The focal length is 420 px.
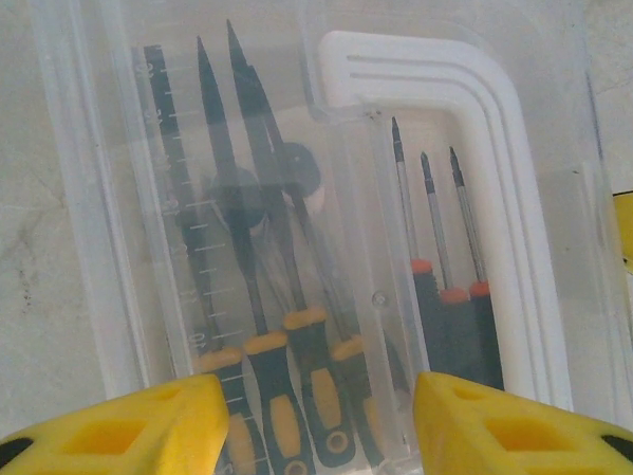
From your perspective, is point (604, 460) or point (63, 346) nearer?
point (604, 460)

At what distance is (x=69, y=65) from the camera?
19.6cm

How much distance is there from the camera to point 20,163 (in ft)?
0.638

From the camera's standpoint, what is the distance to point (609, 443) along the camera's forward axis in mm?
61

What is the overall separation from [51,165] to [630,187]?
0.333 meters

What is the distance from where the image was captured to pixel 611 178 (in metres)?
0.260

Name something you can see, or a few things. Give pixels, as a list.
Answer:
- white clasp [477, 99]
- screwdrivers [312, 346]

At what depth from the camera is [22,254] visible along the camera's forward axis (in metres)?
0.194

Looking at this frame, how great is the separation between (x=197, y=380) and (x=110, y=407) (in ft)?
0.055

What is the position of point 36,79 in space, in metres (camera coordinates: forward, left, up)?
(0.196, 0.135, 0.076)

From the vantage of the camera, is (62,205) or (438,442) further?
(62,205)

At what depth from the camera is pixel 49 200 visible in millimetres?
197

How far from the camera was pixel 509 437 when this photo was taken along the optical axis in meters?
0.071

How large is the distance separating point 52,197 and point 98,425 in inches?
6.49

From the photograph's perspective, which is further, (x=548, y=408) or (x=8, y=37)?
(x=8, y=37)

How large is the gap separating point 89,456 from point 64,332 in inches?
6.55

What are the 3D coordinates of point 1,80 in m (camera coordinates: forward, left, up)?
(0.193, 0.149, 0.074)

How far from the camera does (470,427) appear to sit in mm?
66
